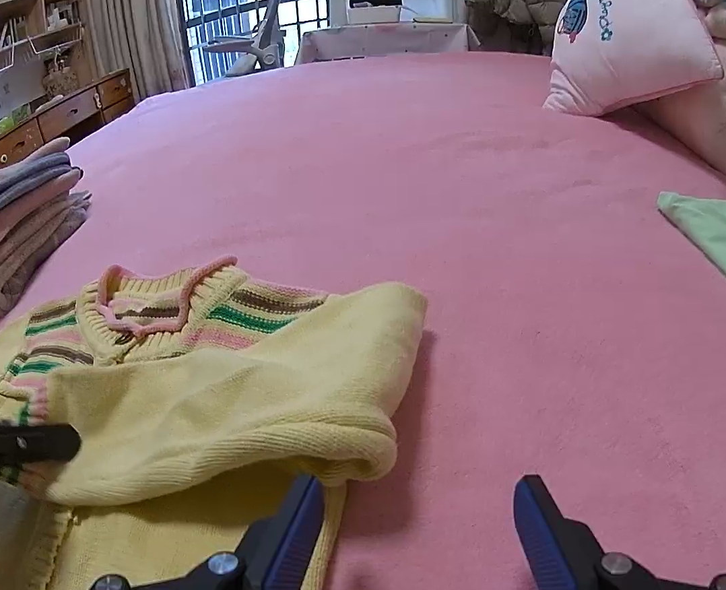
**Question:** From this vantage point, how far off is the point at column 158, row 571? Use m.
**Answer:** 0.128 metres.

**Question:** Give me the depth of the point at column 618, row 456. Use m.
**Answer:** 0.155 metres.

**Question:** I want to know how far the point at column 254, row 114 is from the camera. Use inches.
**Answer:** 28.4 inches.

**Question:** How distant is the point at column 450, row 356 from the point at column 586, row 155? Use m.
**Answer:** 0.421 metres.

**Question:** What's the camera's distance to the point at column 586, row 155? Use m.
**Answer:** 0.473 metres.

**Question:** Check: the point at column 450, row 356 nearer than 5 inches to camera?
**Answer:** Nope.

